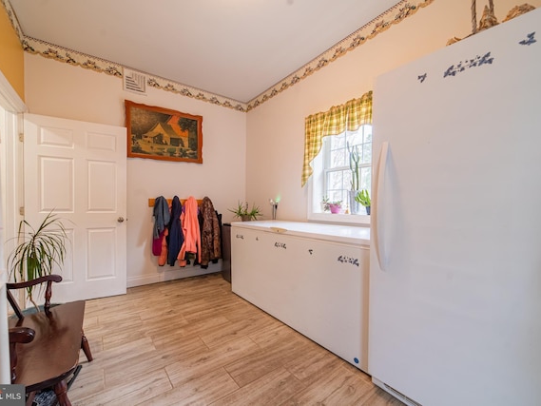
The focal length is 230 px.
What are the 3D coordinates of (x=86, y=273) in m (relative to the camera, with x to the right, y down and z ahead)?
(-2.01, 0.77, 2.46)

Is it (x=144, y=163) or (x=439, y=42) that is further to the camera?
(x=144, y=163)

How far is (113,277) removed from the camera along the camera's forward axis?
261 cm

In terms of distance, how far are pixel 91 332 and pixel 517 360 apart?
8.74ft

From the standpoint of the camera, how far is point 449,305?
1077mm

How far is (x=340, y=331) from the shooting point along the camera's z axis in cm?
161

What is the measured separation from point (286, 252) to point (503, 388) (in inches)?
53.4

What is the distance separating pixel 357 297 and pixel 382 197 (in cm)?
69

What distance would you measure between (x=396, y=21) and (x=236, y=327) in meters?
2.91

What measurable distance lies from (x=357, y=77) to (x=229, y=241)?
7.95 ft

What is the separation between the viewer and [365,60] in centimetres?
216

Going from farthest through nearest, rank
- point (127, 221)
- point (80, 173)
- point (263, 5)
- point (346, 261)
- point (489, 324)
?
point (127, 221) → point (80, 173) → point (263, 5) → point (346, 261) → point (489, 324)

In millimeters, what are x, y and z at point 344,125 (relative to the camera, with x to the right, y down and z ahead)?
(725, -756, 2296)

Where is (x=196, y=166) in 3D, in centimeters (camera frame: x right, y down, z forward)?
(-109, -53, 336)

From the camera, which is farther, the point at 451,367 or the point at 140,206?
the point at 140,206

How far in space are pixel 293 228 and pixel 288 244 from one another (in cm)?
16

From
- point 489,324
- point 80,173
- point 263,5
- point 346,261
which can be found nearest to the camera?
point 489,324

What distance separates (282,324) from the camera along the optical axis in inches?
81.9

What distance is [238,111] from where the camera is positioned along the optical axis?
3754 mm

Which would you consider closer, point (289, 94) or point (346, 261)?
point (346, 261)

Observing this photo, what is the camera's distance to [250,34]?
2.25 m

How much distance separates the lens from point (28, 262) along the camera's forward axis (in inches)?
68.3

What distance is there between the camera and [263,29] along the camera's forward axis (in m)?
2.19
